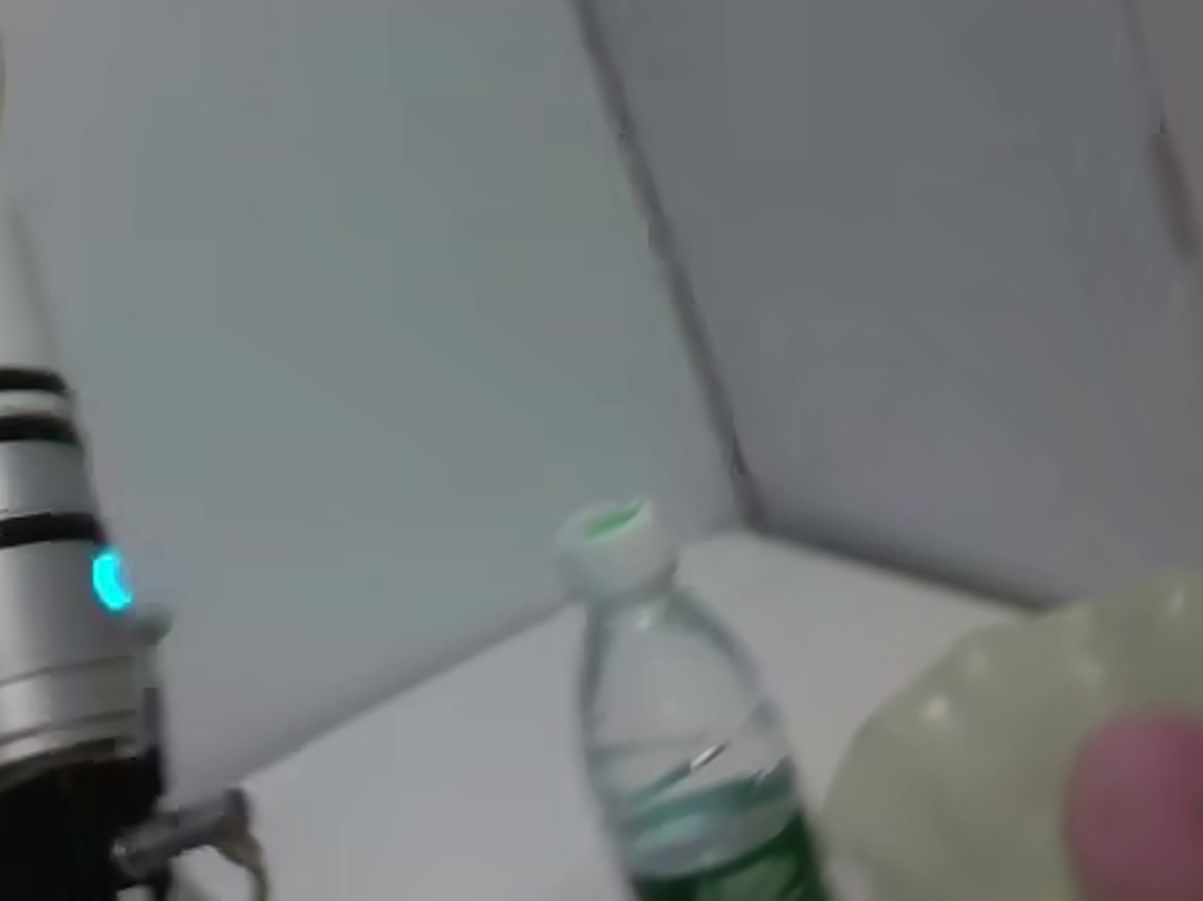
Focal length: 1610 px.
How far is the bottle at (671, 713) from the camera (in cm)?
46.4
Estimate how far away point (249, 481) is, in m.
0.868
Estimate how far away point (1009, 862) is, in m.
0.525
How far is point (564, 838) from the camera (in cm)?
67.3
